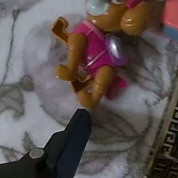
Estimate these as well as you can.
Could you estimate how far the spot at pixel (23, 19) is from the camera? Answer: Its depth is about 15 centimeters.
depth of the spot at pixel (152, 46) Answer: Somewhere near 13 centimeters.
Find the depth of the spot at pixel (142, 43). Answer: 13 centimeters from the camera.
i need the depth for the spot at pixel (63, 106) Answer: The spot at pixel (63, 106) sits about 13 centimeters away.
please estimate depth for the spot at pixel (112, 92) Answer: Roughly 12 centimeters.
